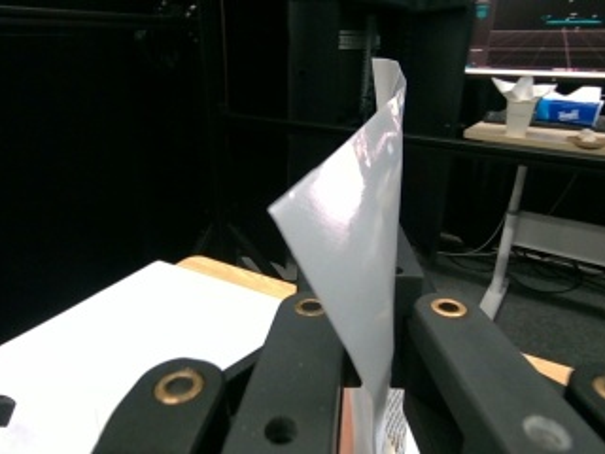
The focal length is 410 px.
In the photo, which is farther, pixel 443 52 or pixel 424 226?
pixel 424 226

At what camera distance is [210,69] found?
55.35 inches

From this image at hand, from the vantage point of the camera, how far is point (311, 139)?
61.24 inches

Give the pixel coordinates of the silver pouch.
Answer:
(356, 256)

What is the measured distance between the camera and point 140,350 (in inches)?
19.76

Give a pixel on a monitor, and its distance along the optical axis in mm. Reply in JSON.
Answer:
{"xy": [585, 31], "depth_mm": 1282}

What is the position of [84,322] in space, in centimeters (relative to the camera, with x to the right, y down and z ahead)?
(-28.8, 12.6, 55.4)

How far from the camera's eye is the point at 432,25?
1522mm

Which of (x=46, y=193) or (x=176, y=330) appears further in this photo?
(x=46, y=193)

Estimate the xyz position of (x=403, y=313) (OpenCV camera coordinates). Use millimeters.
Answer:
(20, 17, 81)

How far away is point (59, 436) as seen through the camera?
0.397m

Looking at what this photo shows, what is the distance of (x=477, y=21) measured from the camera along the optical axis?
1418 mm

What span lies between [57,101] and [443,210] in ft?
4.431

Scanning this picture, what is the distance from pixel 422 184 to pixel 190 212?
3.169 feet

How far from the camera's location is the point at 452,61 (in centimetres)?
142.8

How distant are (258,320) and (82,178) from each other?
0.927 metres

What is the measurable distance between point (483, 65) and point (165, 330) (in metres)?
1.440

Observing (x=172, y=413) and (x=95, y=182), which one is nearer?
(x=172, y=413)

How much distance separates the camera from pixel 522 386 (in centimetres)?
5.3
